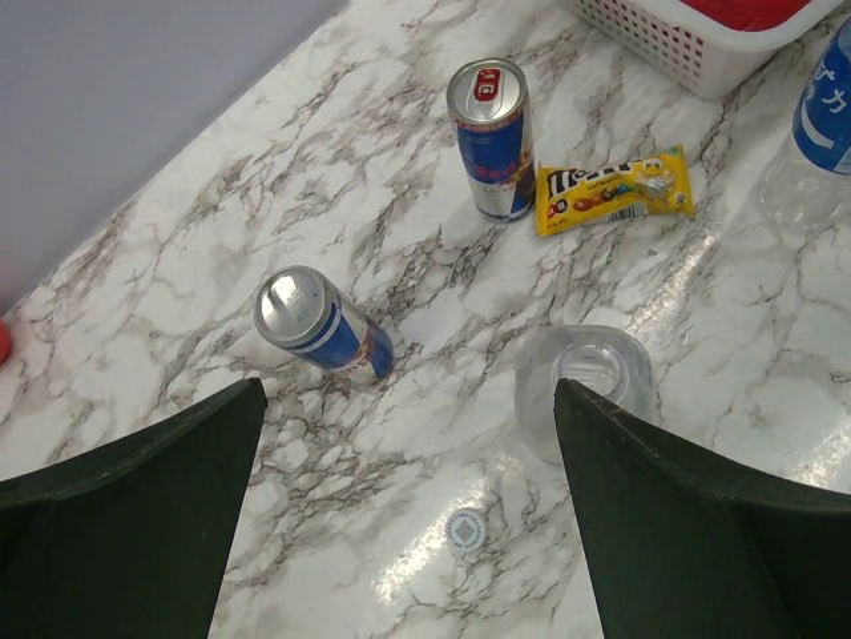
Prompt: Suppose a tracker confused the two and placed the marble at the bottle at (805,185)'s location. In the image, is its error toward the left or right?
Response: right

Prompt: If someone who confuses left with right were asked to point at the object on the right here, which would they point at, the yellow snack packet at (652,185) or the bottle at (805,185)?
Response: the yellow snack packet

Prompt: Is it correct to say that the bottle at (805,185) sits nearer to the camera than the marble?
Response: yes

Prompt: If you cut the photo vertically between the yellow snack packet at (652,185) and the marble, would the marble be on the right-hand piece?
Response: no

